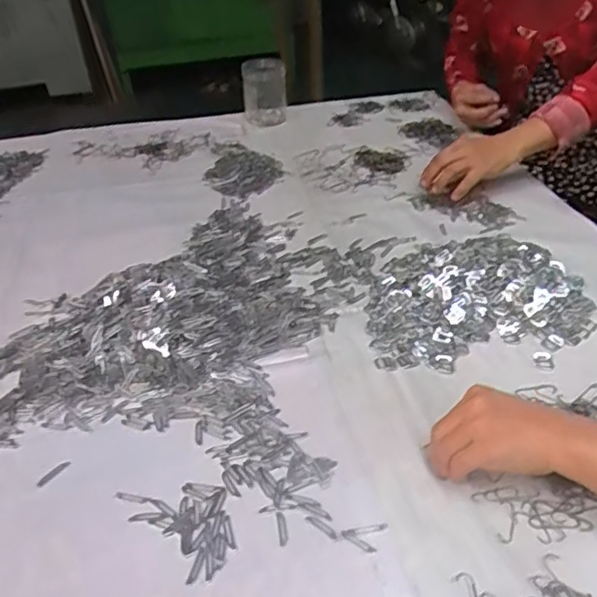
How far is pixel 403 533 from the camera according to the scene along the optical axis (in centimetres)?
51.1

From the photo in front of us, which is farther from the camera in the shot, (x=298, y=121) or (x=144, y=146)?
(x=298, y=121)

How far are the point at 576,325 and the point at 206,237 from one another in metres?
0.514

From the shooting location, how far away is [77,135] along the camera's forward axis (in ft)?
3.955

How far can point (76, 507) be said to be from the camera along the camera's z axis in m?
0.538

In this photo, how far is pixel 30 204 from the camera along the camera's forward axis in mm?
982

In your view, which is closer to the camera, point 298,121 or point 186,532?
point 186,532

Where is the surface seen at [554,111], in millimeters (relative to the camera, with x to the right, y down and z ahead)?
(398, -291, 934)

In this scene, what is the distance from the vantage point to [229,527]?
20.51 inches

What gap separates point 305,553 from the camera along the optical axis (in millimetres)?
503

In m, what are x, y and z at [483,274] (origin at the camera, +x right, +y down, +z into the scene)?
(0.234, -0.030, 0.756)

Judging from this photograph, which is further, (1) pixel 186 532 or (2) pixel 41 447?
(2) pixel 41 447

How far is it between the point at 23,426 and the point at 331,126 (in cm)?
88.5

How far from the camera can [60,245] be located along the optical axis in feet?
2.847

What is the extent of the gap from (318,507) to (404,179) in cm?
66.3

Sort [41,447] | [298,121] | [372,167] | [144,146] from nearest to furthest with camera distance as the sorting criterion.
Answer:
[41,447] → [372,167] → [144,146] → [298,121]

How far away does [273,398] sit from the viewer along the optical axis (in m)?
0.640

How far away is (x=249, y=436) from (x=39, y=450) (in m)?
0.208

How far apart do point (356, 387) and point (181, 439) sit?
191 millimetres

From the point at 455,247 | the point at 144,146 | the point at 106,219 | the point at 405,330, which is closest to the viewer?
the point at 405,330

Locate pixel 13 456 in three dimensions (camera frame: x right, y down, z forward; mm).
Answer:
(-280, 155, 589)

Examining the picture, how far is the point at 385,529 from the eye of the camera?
0.514m

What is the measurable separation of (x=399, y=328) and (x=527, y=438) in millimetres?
246
